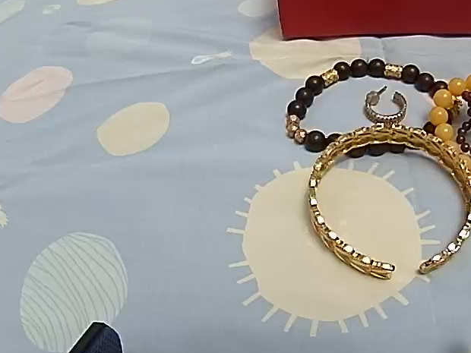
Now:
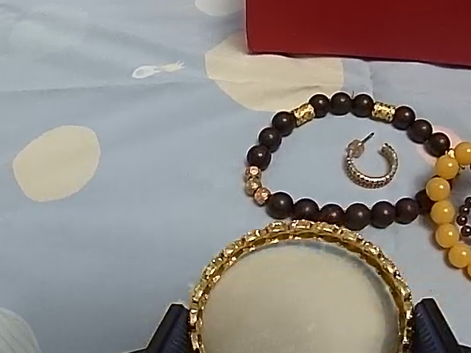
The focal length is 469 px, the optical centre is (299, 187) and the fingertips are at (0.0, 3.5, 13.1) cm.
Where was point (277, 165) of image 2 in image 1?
[310, 115]
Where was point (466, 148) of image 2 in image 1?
[457, 82]
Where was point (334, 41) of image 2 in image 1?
[353, 23]
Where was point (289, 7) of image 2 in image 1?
out of view
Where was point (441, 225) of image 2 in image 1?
[443, 142]
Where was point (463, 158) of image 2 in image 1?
[455, 90]
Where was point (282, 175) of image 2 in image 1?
[315, 122]
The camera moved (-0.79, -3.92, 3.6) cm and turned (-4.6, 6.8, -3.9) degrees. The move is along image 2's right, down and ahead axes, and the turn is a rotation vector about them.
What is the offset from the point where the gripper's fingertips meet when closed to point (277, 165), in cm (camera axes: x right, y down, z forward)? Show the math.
Same point in image 1: (310, 115)
Lens distortion: small
With the camera's turn undone = (310, 115) rotated by (4.6, -6.8, 3.9) degrees = (260, 75)
Disparity in y = 75 - 165 = -90 px
Pixels from centre = 75 - 187 = -112 px
Depth = (focal length * move down - pixels from centre * move ahead) / disparity = (469 * (-3.92) - (-112) * 3.6) / (-90) = (-1838.48 - (-403.2)) / (-90) = -1435.28 / (-90) = 15.9 cm
Right of the camera = (x - centre x) * depth / focal length = (277 - 299) * 15.9 / 469 = -0.7 cm
Down from the camera = (y - centre y) * depth / focal length = (165 - 187) * 15.9 / 469 = -0.7 cm
Offset = (right, down, depth) - fingertips = (-0.7, -0.7, 15.9) - (0.0, 3.5, 13.1) = (-0.7, -4.2, 2.8) cm
Is that point where the fingertips would close? no
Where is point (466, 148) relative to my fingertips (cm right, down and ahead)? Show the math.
Same point in image 1: (457, 82)
Lens distortion: significant, but it mostly cancels in the depth
With the camera's turn undone = (457, 82) rotated by (4.6, -6.8, 3.9) degrees = (408, 55)
Disparity in y = 55 - 148 = -93 px
Pixels from centre = 55 - 187 = -132 px
Depth = (focal length * move down - pixels from centre * move ahead) / disparity = (469 * (-3.92) - (-132) * 3.6) / (-93) = (-1838.48 - (-475.2)) / (-93) = -1363.28 / (-93) = 14.7 cm
Right of the camera ~ 5.5 cm
Down from the camera ~ -1.3 cm
Offset = (right, down, depth) - fingertips = (5.5, -1.3, 14.7) - (0.0, 3.5, 13.1) = (5.5, -4.8, 1.6) cm
Is that point where the fingertips would close? no
